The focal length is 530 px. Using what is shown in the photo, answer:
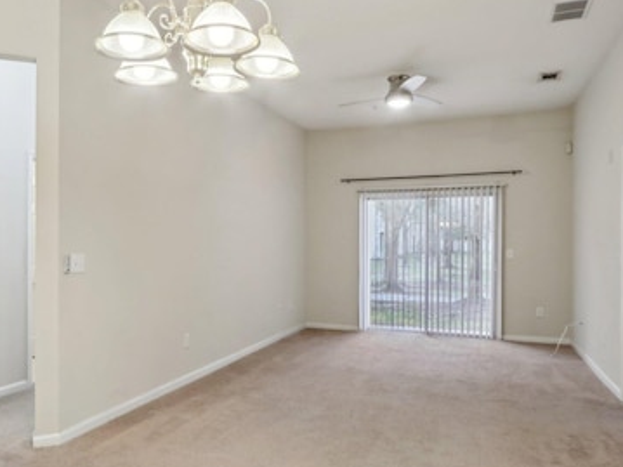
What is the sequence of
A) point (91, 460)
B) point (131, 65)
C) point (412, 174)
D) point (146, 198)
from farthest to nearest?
point (412, 174), point (146, 198), point (91, 460), point (131, 65)

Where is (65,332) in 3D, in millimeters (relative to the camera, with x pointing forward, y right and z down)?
(3180, -1533, 613)

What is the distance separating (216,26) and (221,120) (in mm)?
3609

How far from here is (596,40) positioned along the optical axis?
179 inches

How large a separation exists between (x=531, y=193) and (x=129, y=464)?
5.81 m

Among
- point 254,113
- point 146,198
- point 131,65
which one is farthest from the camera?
point 254,113

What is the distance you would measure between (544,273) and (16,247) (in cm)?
599

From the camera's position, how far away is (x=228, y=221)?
536 cm

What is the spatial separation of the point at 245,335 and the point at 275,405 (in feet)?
5.73

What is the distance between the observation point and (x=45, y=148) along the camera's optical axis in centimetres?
308

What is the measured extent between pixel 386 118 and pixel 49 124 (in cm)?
483

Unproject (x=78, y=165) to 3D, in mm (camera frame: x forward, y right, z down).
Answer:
(3288, -1500, -435)

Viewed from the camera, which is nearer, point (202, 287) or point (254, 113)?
point (202, 287)

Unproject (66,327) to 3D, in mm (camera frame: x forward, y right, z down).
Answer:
(3194, -1529, 583)

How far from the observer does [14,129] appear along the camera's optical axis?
13.6 feet

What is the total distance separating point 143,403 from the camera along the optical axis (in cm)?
395

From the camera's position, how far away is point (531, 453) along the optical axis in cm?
331

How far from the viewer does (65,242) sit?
125 inches

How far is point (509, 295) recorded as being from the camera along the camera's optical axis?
7.09 metres

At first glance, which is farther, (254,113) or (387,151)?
(387,151)

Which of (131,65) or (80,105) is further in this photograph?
(80,105)

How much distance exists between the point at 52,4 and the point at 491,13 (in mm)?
2961

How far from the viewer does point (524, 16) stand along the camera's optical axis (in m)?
4.00
